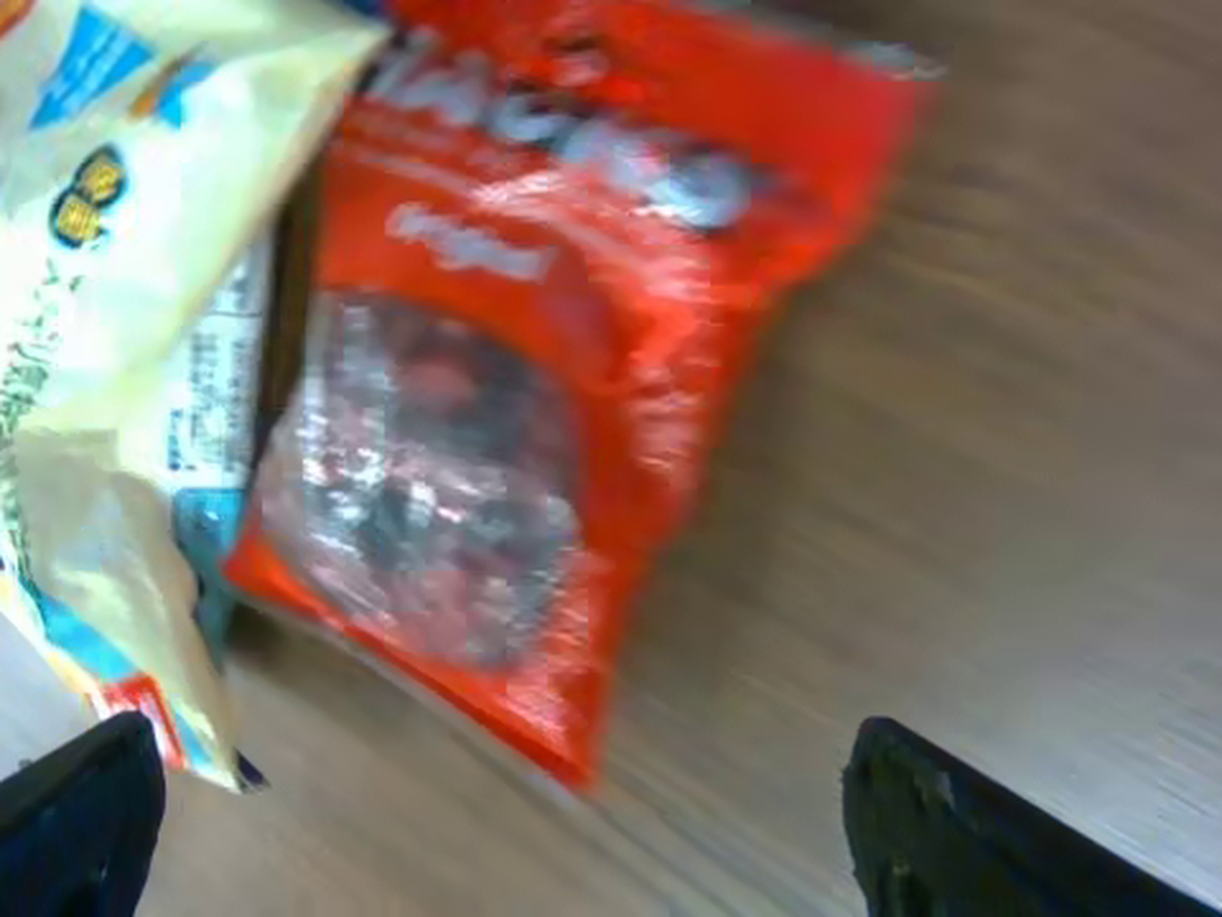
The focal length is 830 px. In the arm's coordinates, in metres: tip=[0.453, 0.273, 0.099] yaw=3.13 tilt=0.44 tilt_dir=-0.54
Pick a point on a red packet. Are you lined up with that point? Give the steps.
Red packet: at (533, 436)
Going straight down, the gripper lands at: (654, 549)
Error right in the image ≈ -0.024 m
Error up in the image ≈ 0.023 m
Image right, in the arm's axes = (cos(yaw), sin(yaw)) = (cos(3.13), sin(3.13)) = (-1.000, 0.012)
Image up, in the arm's axes = (-sin(yaw), cos(yaw)) = (-0.012, -1.000)
Move = error right * image right + error up * image up = -0.024 * (-1.000, 0.012) + 0.023 * (-0.012, -1.000) = (0.024, -0.023) m
New position = tip + move = (0.453, 0.273) + (0.024, -0.023) = (0.477, 0.250) m
Distance to move = sqrt(0.024^2 + (-0.023)^2) = 0.033 m
Lined up (within 0.02 m)? 0.033 >= 0.02, so no
